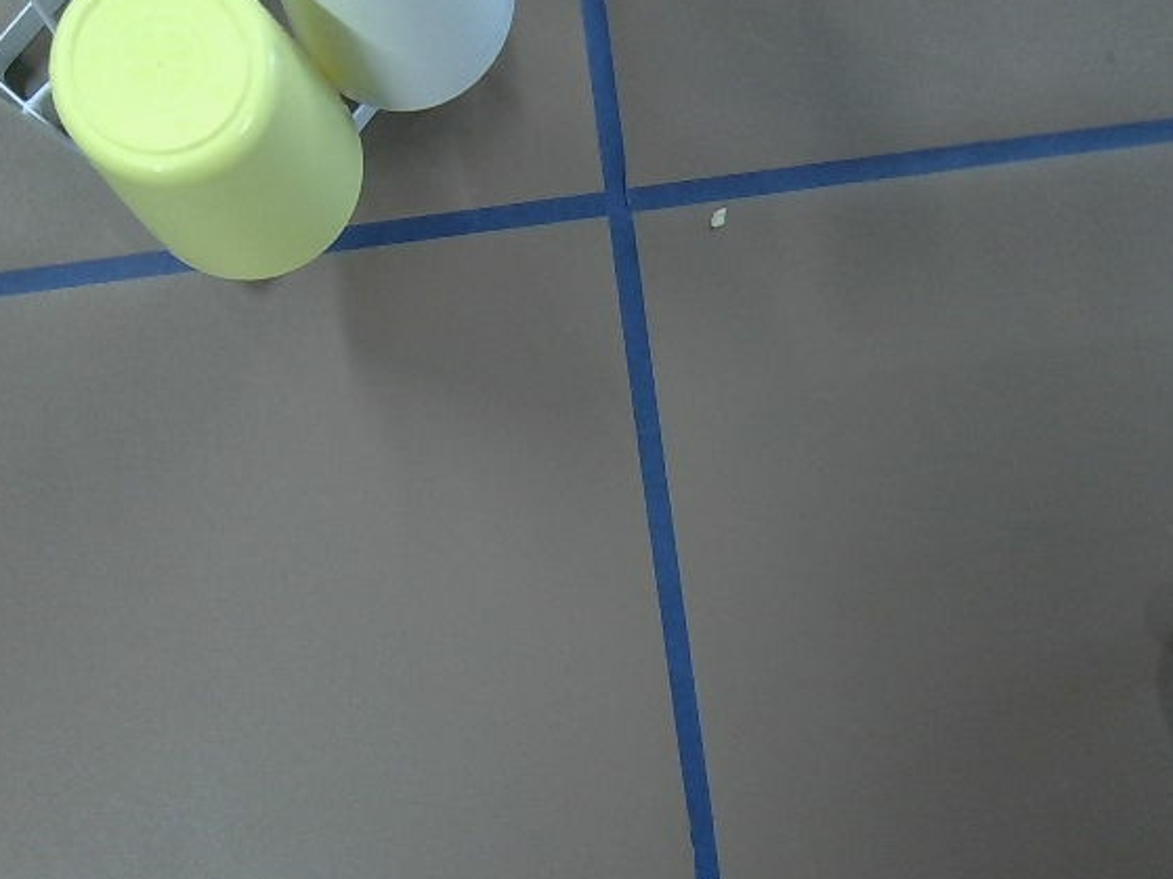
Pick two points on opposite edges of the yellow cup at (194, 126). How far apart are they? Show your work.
Real size ≈ 6.0 cm
Edges: (116, 194), (293, 43)
Size in the image = √((293 - 116)² + (194 - 43)²) = 233 px
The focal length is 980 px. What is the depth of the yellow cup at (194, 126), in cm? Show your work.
Depth = focal length × real size / size in the image = 980 × 6.0 / 233 = 25.2 cm
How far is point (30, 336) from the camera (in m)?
0.39
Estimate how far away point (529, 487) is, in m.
0.39
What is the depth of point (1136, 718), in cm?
39.2
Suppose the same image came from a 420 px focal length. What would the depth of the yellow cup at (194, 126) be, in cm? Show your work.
Depth = focal length × real size / size in the image = 420 × 6.0 / 233 = 10.8 cm
